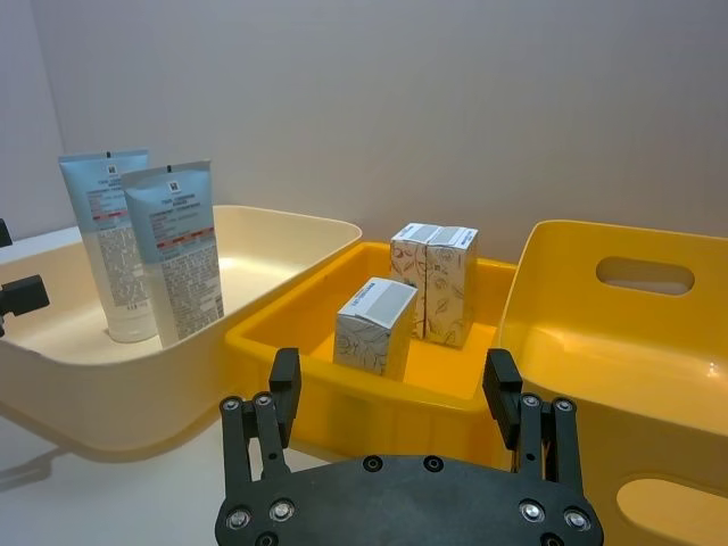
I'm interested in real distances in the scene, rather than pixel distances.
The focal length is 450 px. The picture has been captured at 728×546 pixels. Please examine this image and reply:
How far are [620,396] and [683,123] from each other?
9.19 inches

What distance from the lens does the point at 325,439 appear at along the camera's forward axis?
0.985 ft

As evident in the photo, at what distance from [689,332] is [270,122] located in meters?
0.501

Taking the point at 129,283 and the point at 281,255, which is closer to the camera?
the point at 129,283

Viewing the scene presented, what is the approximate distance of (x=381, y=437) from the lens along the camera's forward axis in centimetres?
27.4

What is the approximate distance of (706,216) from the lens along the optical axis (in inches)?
15.09

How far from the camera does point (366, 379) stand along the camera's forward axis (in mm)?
264

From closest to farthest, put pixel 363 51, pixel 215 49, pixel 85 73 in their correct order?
pixel 363 51 → pixel 215 49 → pixel 85 73

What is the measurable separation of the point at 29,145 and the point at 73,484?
64.1 centimetres

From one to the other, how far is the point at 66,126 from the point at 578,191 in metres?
0.775

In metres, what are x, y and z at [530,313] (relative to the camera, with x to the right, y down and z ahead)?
(0.166, 0.041, 0.451)

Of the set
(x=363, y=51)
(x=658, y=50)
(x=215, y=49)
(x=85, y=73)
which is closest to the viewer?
(x=658, y=50)

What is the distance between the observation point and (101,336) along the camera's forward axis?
437mm

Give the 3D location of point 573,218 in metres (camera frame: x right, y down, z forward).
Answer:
(0.202, -0.053, 0.433)

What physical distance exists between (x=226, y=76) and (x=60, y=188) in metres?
0.419

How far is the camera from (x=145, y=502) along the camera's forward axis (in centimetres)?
26.8

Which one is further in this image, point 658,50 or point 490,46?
point 490,46

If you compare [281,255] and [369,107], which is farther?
[281,255]

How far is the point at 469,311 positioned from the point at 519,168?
149mm

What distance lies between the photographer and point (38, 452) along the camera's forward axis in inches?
11.77

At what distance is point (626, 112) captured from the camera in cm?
38.3

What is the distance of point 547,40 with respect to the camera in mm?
391

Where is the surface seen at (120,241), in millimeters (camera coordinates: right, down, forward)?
(-220, -28, 397)
